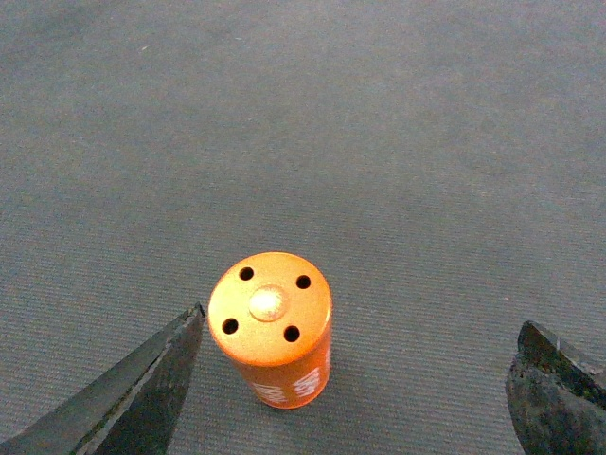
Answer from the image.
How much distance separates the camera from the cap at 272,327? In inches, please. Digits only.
5

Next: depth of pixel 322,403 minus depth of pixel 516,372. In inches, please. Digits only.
4

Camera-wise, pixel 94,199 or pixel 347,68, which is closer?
pixel 94,199

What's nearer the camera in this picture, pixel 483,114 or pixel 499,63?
pixel 483,114

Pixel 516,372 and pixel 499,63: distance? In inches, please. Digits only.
15

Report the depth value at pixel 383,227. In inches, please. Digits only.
10

